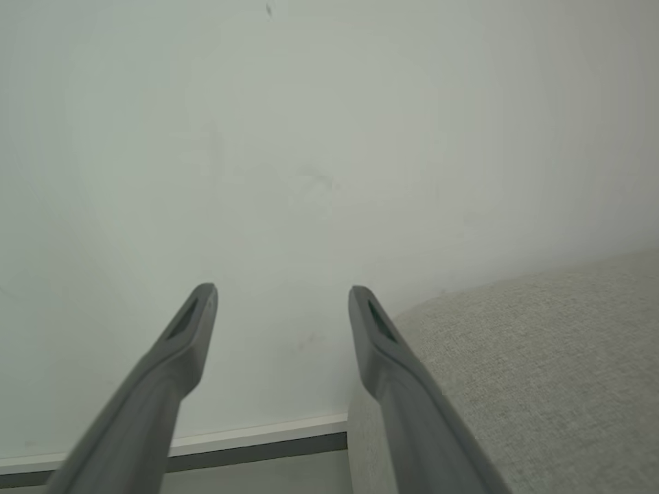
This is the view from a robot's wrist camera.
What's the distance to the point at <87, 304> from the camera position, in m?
0.396 meters.
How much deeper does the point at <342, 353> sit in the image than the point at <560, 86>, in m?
0.094 meters.
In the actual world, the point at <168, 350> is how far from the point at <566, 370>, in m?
0.202 meters.
